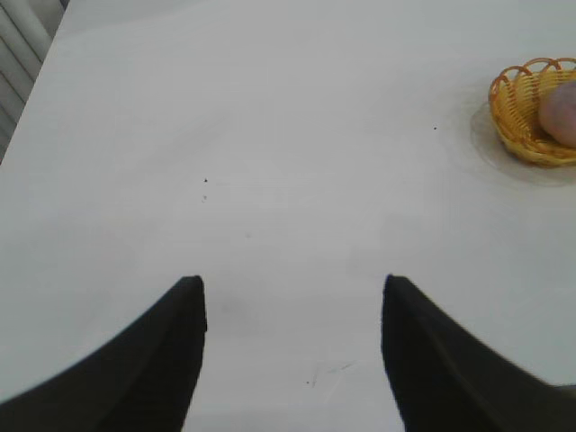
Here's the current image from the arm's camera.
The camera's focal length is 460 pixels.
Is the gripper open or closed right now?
The gripper is open, with a wide gap between its two dark fingers.

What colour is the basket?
Golden yellow

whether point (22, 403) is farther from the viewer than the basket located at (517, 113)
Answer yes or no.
No

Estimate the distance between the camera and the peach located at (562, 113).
Depth: 41.3 centimeters.

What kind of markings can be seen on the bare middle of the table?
A few small dark specks

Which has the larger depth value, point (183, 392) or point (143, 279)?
Point (143, 279) lies farther out.

